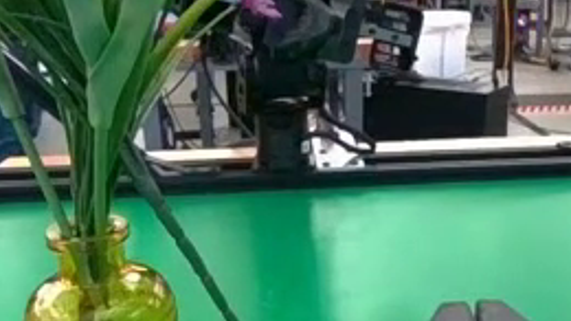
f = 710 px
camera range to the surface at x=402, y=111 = 118 inches
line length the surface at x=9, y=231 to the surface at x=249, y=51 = 12 inches
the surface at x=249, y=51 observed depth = 29 inches
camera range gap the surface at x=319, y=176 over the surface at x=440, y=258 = 8 inches
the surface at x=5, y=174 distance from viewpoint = 34 inches
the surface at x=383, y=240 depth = 26 inches
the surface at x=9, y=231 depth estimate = 29 inches
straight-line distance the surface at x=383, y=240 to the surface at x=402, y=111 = 94 inches
